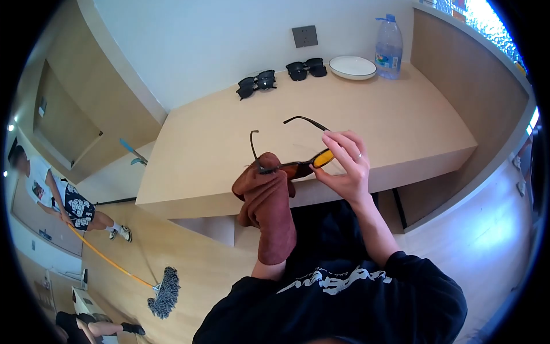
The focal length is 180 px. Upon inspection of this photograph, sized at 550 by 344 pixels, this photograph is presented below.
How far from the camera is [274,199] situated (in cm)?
27.3

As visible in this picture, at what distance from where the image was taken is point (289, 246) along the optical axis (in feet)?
1.152

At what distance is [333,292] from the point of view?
23.7cm

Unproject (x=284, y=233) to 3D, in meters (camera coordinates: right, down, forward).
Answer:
(0.019, 0.113, 0.316)

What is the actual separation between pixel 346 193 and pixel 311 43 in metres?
0.546

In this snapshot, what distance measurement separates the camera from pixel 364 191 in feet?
0.940

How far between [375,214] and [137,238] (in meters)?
1.521

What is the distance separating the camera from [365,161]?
0.264 metres

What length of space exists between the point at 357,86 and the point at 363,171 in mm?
393

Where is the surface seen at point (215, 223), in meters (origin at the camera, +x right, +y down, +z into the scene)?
(-0.326, 0.282, 0.912)

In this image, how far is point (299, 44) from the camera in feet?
1.688

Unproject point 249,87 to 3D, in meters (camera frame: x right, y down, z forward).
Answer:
(-0.089, -0.295, 0.566)

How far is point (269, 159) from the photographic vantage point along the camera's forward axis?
27.0 cm

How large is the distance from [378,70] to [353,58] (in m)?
0.100

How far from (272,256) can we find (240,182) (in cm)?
15.7

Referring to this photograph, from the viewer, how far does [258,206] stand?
0.290 metres

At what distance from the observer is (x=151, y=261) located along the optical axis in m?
1.055
